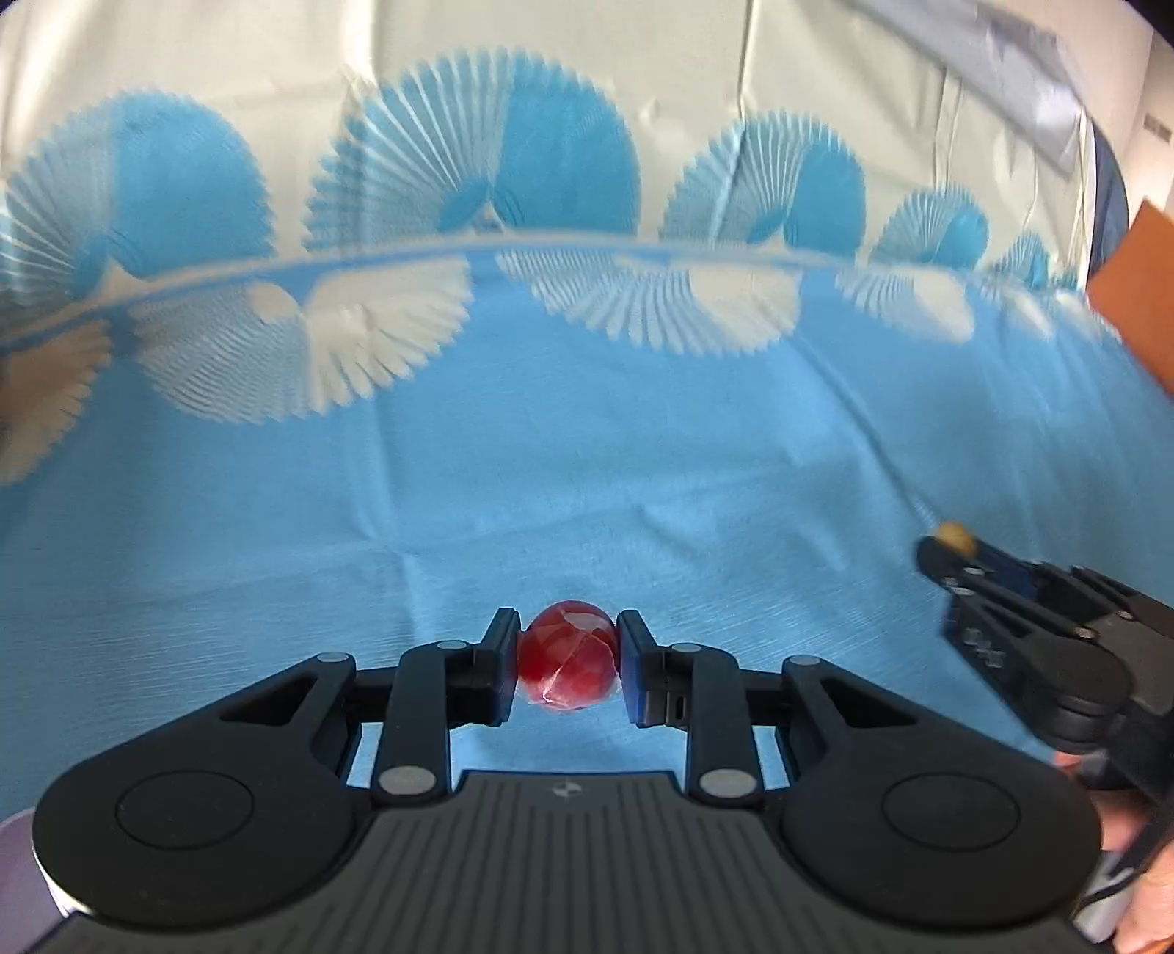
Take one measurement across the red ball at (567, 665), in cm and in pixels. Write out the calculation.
True size ≈ 2.9 cm
Opposite edges: (567, 600), (567, 709)
Size in the image = 709 − 600 = 109 px
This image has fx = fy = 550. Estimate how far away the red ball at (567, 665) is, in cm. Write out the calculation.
Depth = focal length × true size ÷ size in the image = 550 × 2.9 ÷ 109 = 14.6 cm
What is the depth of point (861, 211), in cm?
48.8
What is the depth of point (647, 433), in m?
0.309
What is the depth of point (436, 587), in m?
0.236
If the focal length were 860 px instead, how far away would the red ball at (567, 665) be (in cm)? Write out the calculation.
Depth = focal length × true size ÷ size in the image = 860 × 2.9 ÷ 109 = 22.9 cm
